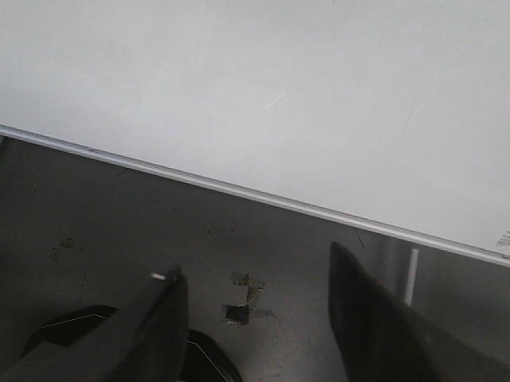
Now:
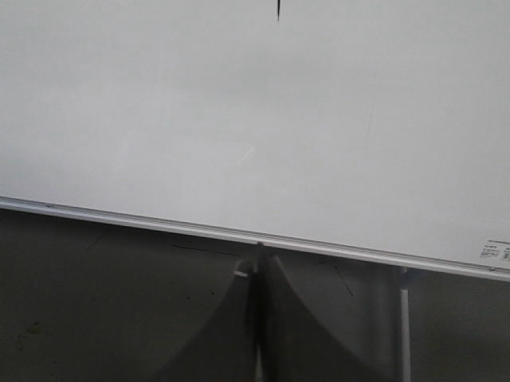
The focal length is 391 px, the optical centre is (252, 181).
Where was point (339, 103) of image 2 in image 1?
[385, 89]
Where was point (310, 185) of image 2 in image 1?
[343, 161]
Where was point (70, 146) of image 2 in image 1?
[117, 99]
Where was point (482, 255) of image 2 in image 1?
[498, 243]
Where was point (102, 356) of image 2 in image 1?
[128, 274]
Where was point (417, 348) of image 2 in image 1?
[418, 302]
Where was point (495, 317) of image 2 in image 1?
[499, 283]
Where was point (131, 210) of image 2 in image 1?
[170, 163]
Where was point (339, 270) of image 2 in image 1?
hidden
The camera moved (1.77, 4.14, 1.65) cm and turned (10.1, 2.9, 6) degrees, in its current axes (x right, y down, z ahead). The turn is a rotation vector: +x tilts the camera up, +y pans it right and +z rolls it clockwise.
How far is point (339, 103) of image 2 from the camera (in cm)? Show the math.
Same point in image 1: (385, 89)
Lens distortion: small
Without the rotation = (385, 89) rotated by (-10.1, -2.9, -6) degrees = (354, 149)
Parallax in y = 149 - 103 = 46 px
Pixels from centre = 149 - 181 = -32 px
Depth = (focal length × move down - pixels from centre × move ahead) / parallax = (391 × 4.14 - (-32) × 1.65) / 46 = (1618.74 - (-52.8)) / 46 = 1671.54 / 46 = 36.3 cm
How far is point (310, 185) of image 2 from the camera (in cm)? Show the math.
Same point in image 1: (343, 161)
Lens distortion: small
Without the rotation = (343, 161) rotated by (-10.1, -2.9, -6) degrees = (324, 222)
Parallax in y = 222 - 185 = 37 px
Pixels from centre = 222 - 181 = 41 px
Depth = (focal length × move down - pixels from centre × move ahead) / parallax = (391 × 4.14 - 41 × 1.65) / 37 = (1618.74 - 67.65) / 37 = 1551.09 / 37 = 41.9 cm
